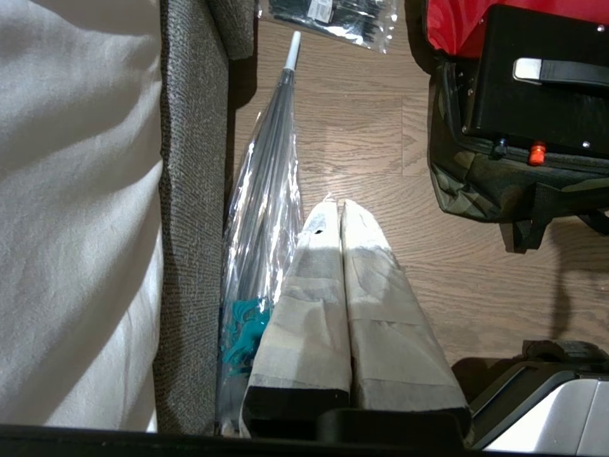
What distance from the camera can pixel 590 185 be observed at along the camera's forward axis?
20.54 inches

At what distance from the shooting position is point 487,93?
0.504 meters

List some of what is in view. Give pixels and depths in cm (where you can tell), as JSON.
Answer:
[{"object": "sofa", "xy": [190, 190], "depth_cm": 37.2}, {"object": "clear plastic bag", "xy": [264, 190]}]

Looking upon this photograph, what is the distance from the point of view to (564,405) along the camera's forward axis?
440 millimetres

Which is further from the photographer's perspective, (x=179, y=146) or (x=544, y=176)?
(x=544, y=176)

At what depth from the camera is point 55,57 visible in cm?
17.9

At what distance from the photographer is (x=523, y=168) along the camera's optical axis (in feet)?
1.724

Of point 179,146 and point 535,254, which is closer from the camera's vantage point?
point 179,146

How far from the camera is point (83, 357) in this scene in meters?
0.200

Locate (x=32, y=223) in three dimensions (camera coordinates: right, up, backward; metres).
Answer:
(-0.115, 0.002, -0.170)

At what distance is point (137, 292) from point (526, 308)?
0.572m

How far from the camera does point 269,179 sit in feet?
1.996

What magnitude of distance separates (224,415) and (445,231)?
41.2cm

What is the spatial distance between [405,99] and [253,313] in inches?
16.19

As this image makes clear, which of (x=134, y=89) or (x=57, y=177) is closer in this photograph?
(x=57, y=177)

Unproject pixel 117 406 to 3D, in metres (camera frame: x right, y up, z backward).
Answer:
(-0.106, -0.101, -0.227)

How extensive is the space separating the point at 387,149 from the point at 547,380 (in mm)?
379

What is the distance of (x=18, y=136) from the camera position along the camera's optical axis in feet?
0.521
